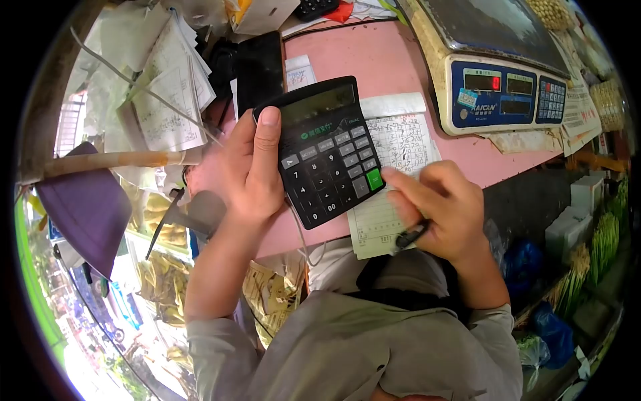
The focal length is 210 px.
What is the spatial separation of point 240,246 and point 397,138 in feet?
0.808

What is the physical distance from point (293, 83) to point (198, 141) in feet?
0.509

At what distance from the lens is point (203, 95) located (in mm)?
199

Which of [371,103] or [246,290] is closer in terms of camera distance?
[371,103]

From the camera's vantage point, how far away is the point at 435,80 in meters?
0.199

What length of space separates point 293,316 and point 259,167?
26.1cm

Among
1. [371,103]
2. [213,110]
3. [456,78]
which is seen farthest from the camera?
[213,110]

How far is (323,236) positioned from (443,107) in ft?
0.783

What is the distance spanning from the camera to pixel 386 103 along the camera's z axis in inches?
9.37

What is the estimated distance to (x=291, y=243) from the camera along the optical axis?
29.3 centimetres

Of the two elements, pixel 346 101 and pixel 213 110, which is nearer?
pixel 346 101

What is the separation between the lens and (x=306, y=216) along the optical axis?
0.229m

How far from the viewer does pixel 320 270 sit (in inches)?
19.13

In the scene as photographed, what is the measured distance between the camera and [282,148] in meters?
0.203

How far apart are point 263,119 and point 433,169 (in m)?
0.173

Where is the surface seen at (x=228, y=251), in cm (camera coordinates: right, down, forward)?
(-13.3, 6.5, 24.4)

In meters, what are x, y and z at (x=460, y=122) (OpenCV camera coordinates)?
(0.166, -0.100, 0.209)

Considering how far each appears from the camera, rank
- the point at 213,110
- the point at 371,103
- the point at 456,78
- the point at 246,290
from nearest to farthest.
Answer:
the point at 456,78 < the point at 371,103 < the point at 213,110 < the point at 246,290

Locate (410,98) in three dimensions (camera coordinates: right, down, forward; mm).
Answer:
(106, -135, 233)

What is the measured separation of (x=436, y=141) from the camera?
0.840 feet

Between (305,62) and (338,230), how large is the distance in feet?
0.828

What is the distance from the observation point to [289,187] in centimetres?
21.6
